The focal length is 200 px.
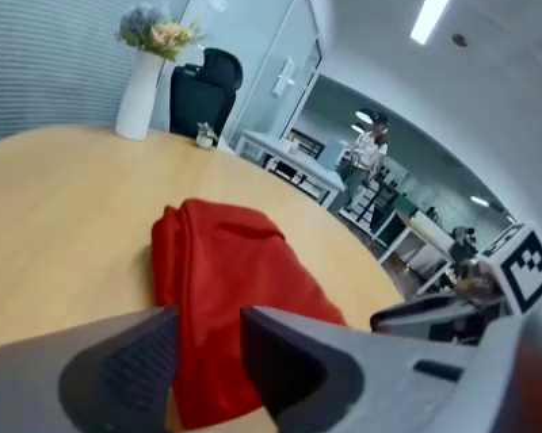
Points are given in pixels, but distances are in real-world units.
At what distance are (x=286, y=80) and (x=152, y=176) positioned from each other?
2.64m

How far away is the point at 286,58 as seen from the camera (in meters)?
2.03

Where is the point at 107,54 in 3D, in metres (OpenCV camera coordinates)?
(-0.658, -0.722, 0.544)

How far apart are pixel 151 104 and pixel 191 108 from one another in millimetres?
528

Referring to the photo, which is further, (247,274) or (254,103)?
(254,103)

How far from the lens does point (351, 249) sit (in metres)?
0.59

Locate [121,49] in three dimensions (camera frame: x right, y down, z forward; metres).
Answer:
(-0.619, -0.770, 0.583)

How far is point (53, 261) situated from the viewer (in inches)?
4.93

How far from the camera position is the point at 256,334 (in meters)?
0.10

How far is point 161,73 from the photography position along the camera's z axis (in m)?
0.87

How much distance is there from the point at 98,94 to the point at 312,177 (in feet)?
5.02

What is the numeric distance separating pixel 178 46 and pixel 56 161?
16.14 inches

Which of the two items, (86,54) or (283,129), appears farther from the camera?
(283,129)

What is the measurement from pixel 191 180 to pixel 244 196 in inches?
5.41

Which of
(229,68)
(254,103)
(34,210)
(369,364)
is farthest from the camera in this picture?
(254,103)

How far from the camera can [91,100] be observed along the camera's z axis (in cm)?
60.6

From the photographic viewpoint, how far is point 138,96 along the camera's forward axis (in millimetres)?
405

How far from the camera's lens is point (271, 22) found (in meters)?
1.38

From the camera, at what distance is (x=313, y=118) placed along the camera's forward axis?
150.73 inches

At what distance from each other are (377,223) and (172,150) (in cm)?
417.6

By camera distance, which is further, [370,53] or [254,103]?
[370,53]

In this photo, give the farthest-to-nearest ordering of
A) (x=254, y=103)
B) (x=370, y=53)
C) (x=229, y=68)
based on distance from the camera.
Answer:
(x=370, y=53), (x=254, y=103), (x=229, y=68)

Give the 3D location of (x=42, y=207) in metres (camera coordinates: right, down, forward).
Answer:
(-0.276, -0.008, 0.152)
